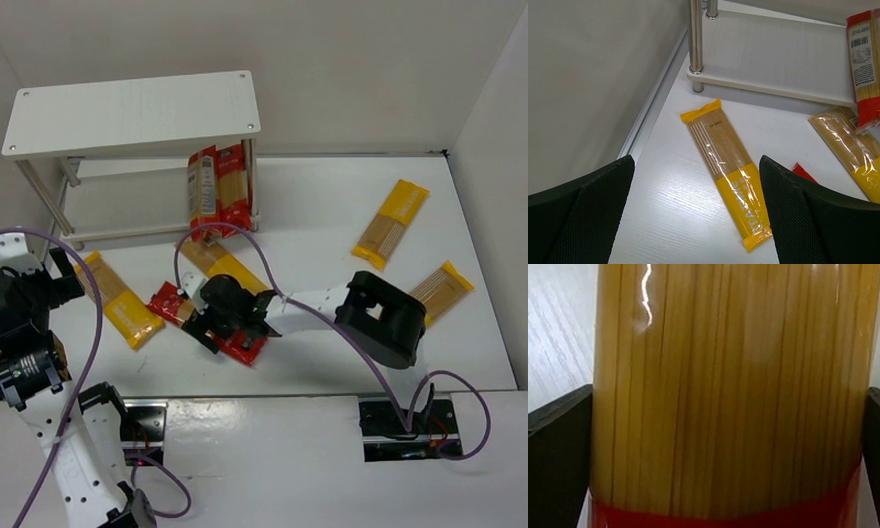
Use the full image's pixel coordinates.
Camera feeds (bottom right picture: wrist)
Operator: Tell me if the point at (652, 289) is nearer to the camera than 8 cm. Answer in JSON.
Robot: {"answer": false}
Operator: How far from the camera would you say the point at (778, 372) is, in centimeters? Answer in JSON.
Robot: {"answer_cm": 11.4}
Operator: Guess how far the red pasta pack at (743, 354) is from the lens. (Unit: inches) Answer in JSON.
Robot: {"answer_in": 4.4}
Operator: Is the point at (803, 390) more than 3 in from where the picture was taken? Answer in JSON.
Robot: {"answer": true}
